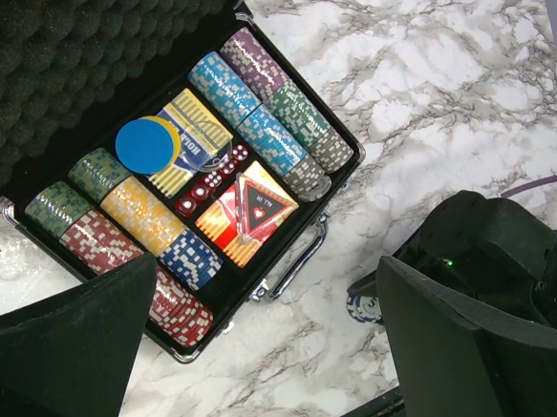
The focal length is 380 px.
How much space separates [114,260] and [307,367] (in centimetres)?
24.2

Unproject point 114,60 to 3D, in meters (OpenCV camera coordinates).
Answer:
(-0.126, -0.114, 0.289)

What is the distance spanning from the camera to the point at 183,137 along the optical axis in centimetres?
36.1

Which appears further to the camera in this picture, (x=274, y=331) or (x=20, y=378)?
(x=274, y=331)

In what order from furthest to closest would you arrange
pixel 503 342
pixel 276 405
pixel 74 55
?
1. pixel 276 405
2. pixel 74 55
3. pixel 503 342

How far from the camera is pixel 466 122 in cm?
54.4

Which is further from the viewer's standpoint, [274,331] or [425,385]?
[274,331]

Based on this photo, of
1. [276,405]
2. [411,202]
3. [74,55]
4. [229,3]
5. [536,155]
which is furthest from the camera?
[536,155]

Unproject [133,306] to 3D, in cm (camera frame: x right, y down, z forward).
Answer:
(-5.0, 3.4, 12.9)

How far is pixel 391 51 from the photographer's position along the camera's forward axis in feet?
1.657

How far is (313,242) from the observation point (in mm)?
428

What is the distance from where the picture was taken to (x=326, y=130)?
40.0 cm

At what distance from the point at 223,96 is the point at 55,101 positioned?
0.147m

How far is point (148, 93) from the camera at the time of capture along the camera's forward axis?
1.130 feet

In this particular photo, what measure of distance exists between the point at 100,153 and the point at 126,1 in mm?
129

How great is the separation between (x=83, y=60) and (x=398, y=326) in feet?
0.859

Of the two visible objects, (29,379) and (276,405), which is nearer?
(29,379)

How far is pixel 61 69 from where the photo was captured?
0.804 feet

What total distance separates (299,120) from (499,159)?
0.356m

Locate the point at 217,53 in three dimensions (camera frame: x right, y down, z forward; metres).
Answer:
(-0.060, -0.151, 0.369)

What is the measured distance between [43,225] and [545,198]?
0.686 meters

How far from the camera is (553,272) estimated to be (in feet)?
0.826

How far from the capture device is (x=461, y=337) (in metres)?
0.079
